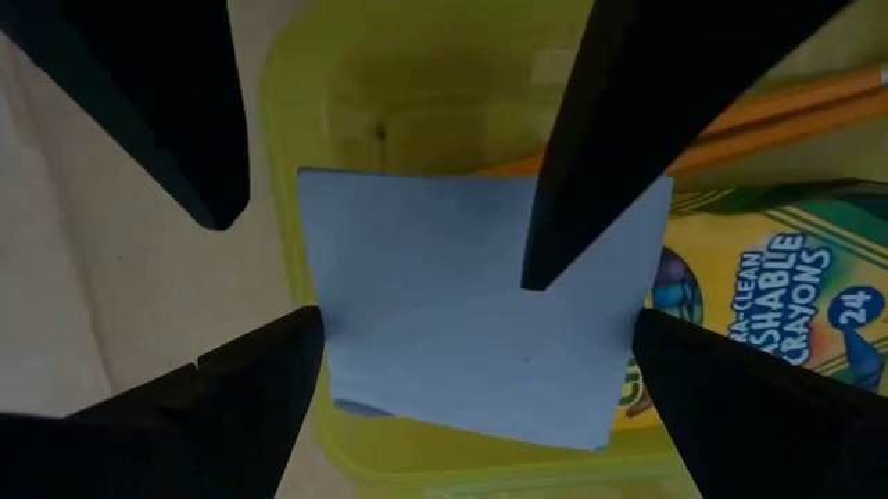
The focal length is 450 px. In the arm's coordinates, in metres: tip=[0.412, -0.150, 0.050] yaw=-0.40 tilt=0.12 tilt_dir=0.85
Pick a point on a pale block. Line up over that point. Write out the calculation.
Pale block: pixel (472, 326)
Going straight down, the gripper lands at: (488, 332)
Offset right in the image ≈ -0.004 m
Offset up in the image ≈ 0.003 m
Image right, in the arm's axes = (cos(yaw), sin(yaw)) = (cos(-0.40), sin(-0.40)) = (0.921, -0.389)
Image up, in the arm's axes = (-sin(yaw), cos(yaw)) = (0.389, 0.921)
Move = offset right × image right + offset up × image up = -0.004 × (0.921, -0.389) + 0.003 × (0.389, 0.921) = (-0.003, 0.004) m
Goal = tip + move = (0.412, -0.150) + (-0.003, 0.004) = (0.409, -0.146) m
Length of the move = √((-0.003)² + 0.004²) = 0.005 m
Lined up to begin with (within 0.02 m)? 0.005 < 0.02, so yes
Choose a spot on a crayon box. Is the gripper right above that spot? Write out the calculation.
Crayon box: pixel (777, 312)
Going straight down, the gripper lands at: (488, 332)
Offset right in the image ≈ 0.099 m
Offset up in the image ≈ -0.009 m (as if seen from straight overhead; perspective puts the point's pixel above the landing spot)
Image right, in the arm's axes = (cos(yaw), sin(yaw)) = (cos(-0.40), sin(-0.40)) = (0.921, -0.389)
Image up, in the arm's axes = (-sin(yaw), cos(yaw)) = (0.389, 0.921)
Move = offset right × image right + offset up × image up = 0.099 × (0.921, -0.389) + (-0.009) × (0.389, 0.921) = (0.088, -0.047) m
Goal = tip + move = (0.412, -0.150) + (0.088, -0.047) = (0.500, -0.197) m
Length of the move = √(0.088² + (-0.047)²) = 0.100 m
Lined up (within 0.02 m)? 0.100 ≥ 0.02, so no
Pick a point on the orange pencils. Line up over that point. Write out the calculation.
Orange pencils: pixel (804, 112)
Going straight down, the gripper lands at: (488, 332)
Offset right in the image ≈ 0.106 m
Offset up in the image ≈ 0.055 m
Image right, in the arm's axes = (cos(yaw), sin(yaw)) = (cos(-0.40), sin(-0.40)) = (0.921, -0.389)
Image up, in the arm's axes = (-sin(yaw), cos(yaw)) = (0.389, 0.921)
Move = offset right × image right + offset up × image up = 0.106 × (0.921, -0.389) + 0.055 × (0.389, 0.921) = (0.119, 0.009) m
Goal = tip + move = (0.412, -0.150) + (0.119, 0.009) = (0.531, -0.141) m
Length of the move = √(0.119² + 0.009²) = 0.119 m
Lined up to begin with (within 0.02 m)? 0.119 ≥ 0.02, so no
